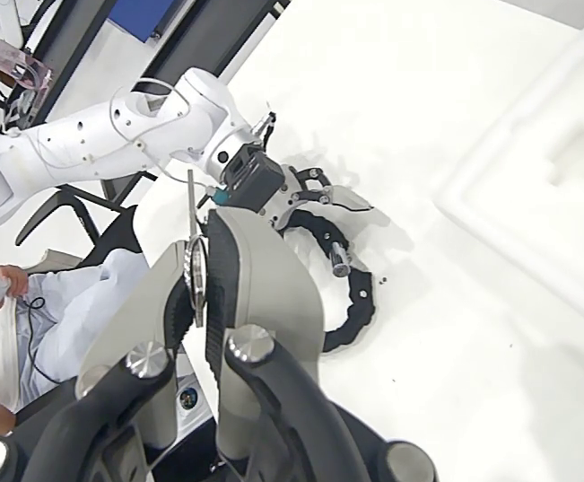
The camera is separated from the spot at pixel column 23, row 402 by 858mm.
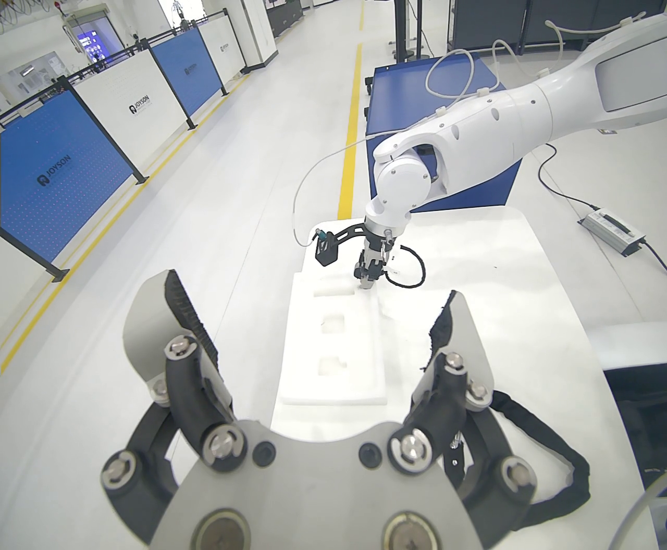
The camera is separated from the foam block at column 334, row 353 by 502mm.
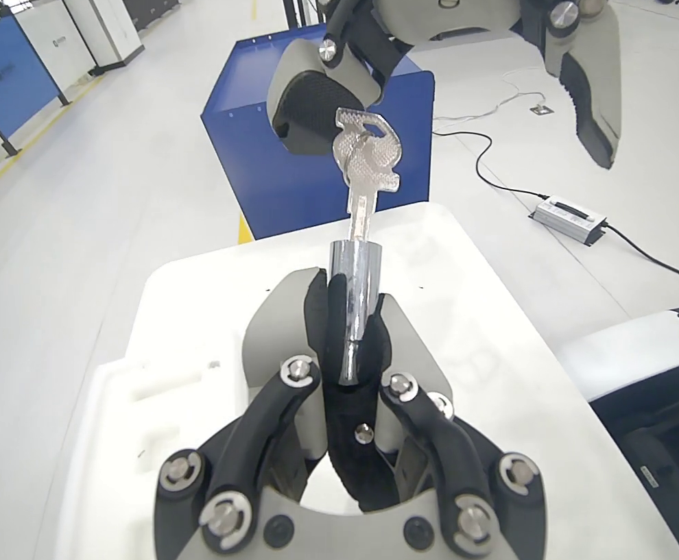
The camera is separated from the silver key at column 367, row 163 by 123mm.
